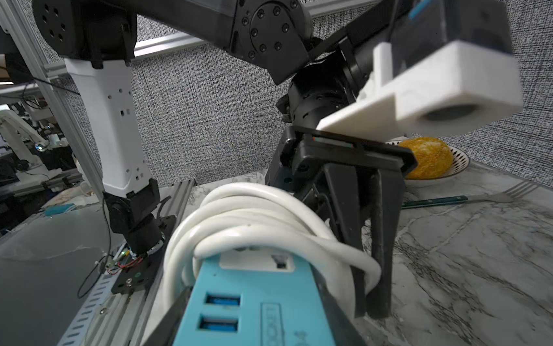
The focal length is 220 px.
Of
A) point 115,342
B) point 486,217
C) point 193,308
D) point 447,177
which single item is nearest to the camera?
point 193,308

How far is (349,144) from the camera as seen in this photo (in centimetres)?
15.0

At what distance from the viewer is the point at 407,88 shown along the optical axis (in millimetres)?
98

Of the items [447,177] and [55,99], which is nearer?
[447,177]

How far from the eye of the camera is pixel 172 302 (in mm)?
93

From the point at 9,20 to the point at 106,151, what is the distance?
591mm

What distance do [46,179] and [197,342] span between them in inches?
58.24

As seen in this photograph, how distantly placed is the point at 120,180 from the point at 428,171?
1.979 feet

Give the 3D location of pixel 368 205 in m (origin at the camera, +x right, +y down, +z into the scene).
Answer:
(0.059, 0.020, 0.148)

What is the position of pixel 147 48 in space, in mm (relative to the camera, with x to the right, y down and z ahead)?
(-370, -330, 591)

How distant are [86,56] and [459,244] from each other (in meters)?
0.596

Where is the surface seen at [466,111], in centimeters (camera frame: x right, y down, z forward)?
(7.2, -2.2, 9.2)

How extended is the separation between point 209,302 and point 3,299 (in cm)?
65.2

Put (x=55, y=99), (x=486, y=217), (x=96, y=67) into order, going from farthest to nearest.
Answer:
(x=55, y=99) > (x=486, y=217) > (x=96, y=67)

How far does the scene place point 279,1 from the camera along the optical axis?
0.662 feet

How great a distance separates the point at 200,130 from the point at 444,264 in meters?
0.679

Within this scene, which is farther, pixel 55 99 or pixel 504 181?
pixel 55 99

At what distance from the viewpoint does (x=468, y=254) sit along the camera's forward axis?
0.353 m

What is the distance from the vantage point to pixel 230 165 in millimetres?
776

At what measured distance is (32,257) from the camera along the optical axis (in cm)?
50.5

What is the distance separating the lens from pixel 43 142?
94.4cm

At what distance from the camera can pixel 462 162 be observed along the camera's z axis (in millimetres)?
519

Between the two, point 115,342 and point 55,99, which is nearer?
point 115,342
